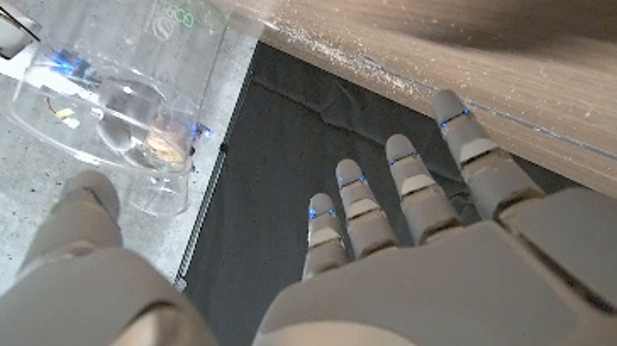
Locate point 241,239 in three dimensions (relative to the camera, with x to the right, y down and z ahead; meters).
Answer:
(-0.184, 0.168, 1.055)

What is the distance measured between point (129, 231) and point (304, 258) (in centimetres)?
65.8

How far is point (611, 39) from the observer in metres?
0.116

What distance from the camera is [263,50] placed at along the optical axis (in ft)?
3.784

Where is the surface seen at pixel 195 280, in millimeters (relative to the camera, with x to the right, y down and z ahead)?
(-352, 308, 1205)

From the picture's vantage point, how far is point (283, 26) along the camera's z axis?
19.17 inches

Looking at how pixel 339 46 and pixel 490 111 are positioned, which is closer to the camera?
pixel 490 111

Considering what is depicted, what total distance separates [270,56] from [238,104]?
0.184 m

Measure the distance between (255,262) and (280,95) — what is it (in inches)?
16.35

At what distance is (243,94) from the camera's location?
3.928 feet

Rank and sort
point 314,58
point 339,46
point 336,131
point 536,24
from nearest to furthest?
point 536,24, point 339,46, point 314,58, point 336,131

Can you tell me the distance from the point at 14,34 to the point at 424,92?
0.582 meters

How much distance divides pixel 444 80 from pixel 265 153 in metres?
0.776

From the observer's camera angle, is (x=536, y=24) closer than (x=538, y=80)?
Yes

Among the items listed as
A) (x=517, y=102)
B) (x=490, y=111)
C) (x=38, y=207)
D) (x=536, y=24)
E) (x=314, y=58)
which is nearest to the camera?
(x=536, y=24)

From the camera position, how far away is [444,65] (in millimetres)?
258

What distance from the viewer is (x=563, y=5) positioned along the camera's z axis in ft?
0.366

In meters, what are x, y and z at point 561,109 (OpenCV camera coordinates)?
(0.148, -0.034, 0.216)

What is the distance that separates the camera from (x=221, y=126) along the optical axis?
48.20 inches

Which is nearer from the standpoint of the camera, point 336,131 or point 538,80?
point 538,80

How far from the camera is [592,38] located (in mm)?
121

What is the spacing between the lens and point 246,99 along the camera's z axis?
116.9 centimetres

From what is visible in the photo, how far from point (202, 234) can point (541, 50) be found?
1.181 m
